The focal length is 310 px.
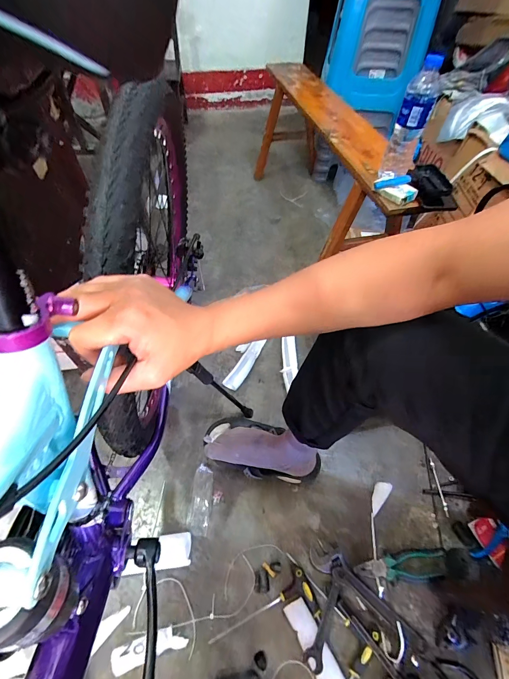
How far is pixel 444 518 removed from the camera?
69.1 centimetres

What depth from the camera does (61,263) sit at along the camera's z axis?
65.3 centimetres

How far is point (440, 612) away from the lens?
59.5cm

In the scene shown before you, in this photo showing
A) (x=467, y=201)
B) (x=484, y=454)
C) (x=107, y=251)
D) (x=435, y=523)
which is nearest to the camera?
(x=107, y=251)

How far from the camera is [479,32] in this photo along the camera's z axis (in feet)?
4.615

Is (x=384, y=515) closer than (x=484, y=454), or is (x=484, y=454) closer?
(x=484, y=454)

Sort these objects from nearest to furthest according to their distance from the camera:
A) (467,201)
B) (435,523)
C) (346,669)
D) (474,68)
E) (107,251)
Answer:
(107,251) → (346,669) → (435,523) → (467,201) → (474,68)

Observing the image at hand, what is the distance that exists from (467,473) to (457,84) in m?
1.407

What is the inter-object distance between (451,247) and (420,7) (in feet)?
5.112

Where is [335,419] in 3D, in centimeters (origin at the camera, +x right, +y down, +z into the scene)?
(12.2, 12.1, 47.0)

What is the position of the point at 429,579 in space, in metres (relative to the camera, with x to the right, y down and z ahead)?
(0.342, 0.467, 0.610)

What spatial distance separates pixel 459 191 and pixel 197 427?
3.361 ft

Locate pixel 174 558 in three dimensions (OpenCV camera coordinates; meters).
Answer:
(-0.156, 0.430, 0.614)

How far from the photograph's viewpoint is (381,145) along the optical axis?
2.975ft

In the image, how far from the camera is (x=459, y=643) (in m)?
0.567

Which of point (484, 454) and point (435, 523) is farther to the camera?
point (435, 523)

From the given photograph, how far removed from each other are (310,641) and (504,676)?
34.5 centimetres

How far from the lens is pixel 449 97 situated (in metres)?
1.135

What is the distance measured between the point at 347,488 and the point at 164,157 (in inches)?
32.12

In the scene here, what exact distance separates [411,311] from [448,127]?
121.2 cm

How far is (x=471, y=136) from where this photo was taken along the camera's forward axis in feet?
3.073

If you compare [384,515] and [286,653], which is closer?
[286,653]

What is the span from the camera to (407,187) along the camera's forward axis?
2.339 ft
